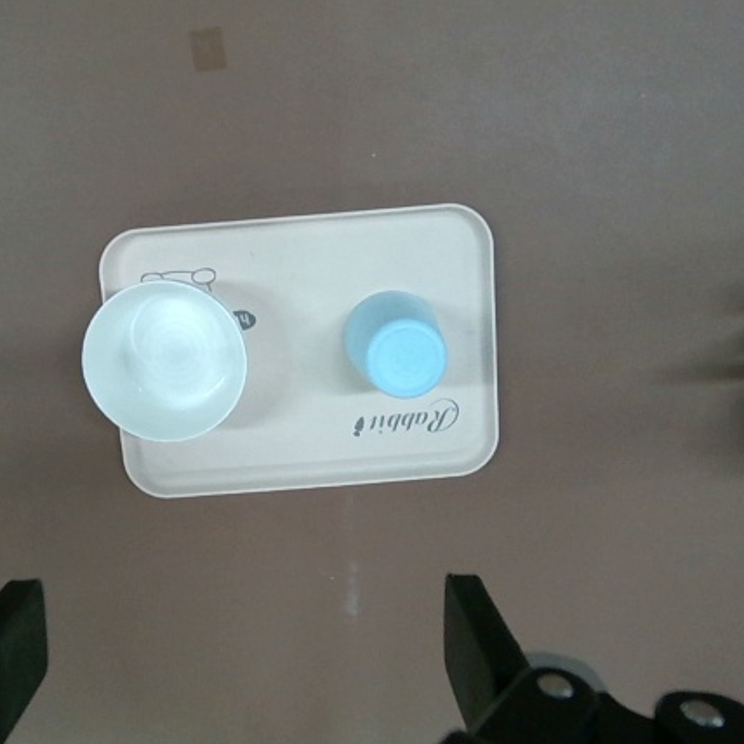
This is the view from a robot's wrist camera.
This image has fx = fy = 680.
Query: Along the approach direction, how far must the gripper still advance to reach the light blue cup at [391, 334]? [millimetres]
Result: 294 millimetres from the fingertips.
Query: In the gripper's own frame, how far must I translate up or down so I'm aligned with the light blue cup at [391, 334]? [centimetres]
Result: It's 3.6 centimetres up in the gripper's frame.
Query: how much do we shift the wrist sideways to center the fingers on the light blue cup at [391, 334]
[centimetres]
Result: From here, 7.8 centimetres right.
